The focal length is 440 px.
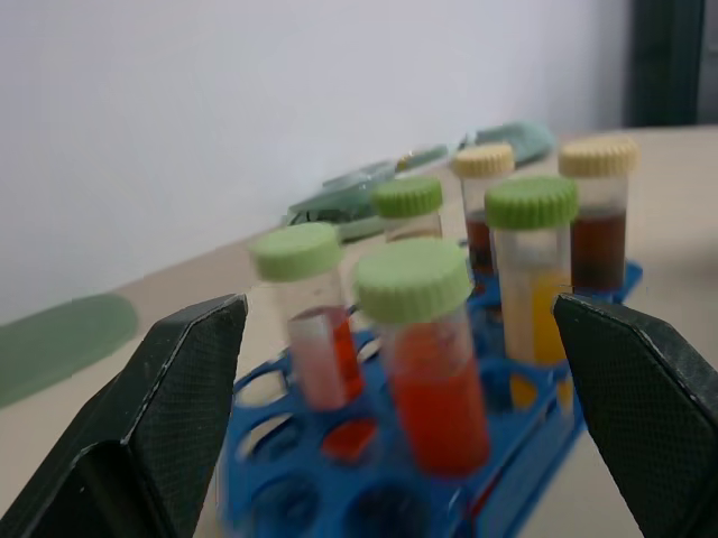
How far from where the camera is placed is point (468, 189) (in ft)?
0.842

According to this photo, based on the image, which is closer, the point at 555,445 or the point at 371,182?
the point at 555,445

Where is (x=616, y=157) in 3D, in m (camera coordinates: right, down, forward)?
(0.117, -0.052, 0.201)

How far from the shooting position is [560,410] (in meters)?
0.182

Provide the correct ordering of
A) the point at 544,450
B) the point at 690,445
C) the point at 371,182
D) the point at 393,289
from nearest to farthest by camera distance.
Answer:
1. the point at 690,445
2. the point at 393,289
3. the point at 544,450
4. the point at 371,182

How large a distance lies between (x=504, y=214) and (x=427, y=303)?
0.061m

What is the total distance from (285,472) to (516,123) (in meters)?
0.709

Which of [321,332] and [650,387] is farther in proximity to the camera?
[321,332]

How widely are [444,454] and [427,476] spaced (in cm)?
1.0

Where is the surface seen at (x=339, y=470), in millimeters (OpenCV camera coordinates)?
(-7, 71, 155)

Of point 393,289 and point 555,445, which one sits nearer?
point 393,289

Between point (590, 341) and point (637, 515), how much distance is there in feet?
0.097

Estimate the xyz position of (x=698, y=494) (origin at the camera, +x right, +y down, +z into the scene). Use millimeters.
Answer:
(47, 31, 61)

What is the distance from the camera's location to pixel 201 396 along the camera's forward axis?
0.074 meters

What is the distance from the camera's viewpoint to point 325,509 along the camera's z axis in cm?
13.9

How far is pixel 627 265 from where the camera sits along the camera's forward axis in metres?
0.251

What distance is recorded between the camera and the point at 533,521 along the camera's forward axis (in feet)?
0.549

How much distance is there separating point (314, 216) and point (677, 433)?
0.549 metres

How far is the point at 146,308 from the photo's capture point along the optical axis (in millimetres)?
487

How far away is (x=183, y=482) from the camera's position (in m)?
0.067

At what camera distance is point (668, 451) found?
0.065m

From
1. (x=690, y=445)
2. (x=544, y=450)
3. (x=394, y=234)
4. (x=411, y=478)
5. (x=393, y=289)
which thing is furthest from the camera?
(x=394, y=234)

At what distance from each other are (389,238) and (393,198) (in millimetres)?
21
